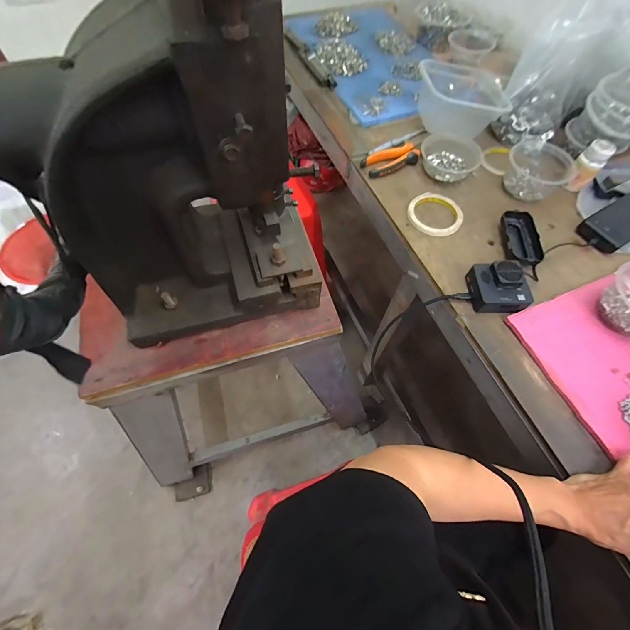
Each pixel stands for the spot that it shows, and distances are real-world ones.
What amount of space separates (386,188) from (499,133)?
0.994 ft

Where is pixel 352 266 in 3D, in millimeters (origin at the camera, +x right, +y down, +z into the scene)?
(166, -217, 1417)

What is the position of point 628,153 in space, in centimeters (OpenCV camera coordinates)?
(68.4, -35.3, 69.5)

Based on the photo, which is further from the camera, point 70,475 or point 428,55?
point 70,475

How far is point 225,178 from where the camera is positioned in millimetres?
328

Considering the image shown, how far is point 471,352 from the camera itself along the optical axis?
0.492 meters

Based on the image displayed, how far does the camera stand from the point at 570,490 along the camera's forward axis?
36.5cm

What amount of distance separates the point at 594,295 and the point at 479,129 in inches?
16.91

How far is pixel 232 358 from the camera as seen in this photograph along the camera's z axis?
0.501m

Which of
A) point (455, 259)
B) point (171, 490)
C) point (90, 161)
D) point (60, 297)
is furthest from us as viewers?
point (171, 490)

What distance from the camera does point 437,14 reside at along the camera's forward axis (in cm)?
82.2

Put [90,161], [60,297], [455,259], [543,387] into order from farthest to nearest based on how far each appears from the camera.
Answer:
1. [455,259]
2. [543,387]
3. [60,297]
4. [90,161]

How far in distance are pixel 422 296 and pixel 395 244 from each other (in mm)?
111

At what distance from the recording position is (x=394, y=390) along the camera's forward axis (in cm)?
101.1

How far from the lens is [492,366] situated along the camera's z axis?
46.1cm

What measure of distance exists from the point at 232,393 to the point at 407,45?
1142 mm

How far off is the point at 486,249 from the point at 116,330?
24.86 inches

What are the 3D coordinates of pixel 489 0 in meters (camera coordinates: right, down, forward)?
(0.548, -0.987, 0.998)

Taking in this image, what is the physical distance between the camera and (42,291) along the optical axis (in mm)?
372

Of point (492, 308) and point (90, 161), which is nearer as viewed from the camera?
point (90, 161)

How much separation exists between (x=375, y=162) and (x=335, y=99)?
24.3 centimetres

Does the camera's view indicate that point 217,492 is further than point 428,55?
Yes

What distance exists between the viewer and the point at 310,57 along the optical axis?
2.637 feet
